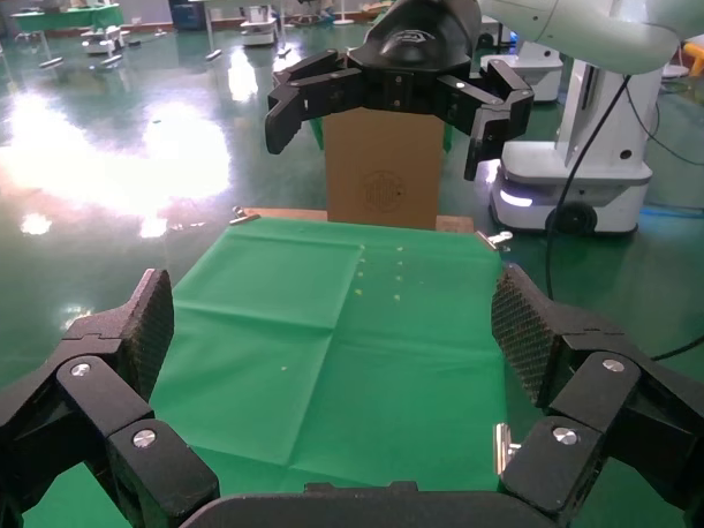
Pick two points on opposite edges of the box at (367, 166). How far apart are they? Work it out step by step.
Real size ≈ 38.9 cm
Edges: (326, 163), (441, 172)
Apparent size = √((441 - 326)² + (172 - 163)²) = 115 px
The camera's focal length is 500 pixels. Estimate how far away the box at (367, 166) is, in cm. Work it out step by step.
Distance from the camera = focal length × real size / apparent size = 500 × 38.9 / 115 = 169.1 cm
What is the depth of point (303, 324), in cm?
84.1
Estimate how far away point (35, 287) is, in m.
2.17
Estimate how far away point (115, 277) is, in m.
2.23
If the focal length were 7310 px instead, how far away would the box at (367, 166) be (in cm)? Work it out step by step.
Distance from the camera = focal length × real size / apparent size = 7310 × 38.9 / 115 = 2472.7 cm
